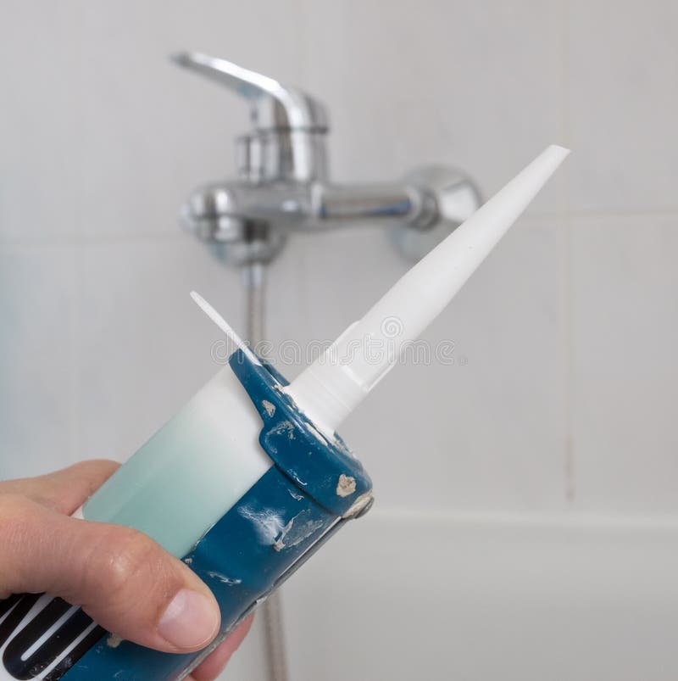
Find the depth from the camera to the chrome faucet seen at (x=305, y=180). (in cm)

85.3 centimetres

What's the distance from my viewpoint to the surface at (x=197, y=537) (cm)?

56.5 centimetres

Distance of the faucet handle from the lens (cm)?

83.8 centimetres

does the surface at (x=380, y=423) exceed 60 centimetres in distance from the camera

Yes

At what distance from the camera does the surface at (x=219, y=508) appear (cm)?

56.3 centimetres

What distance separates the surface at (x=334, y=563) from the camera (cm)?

91.9 centimetres

